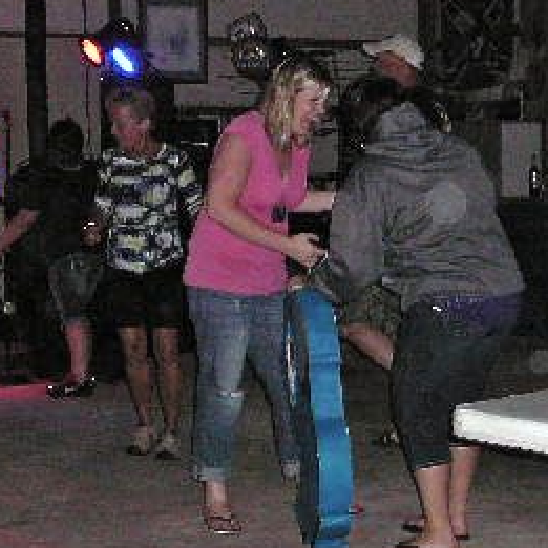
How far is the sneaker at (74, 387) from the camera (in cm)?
741.7
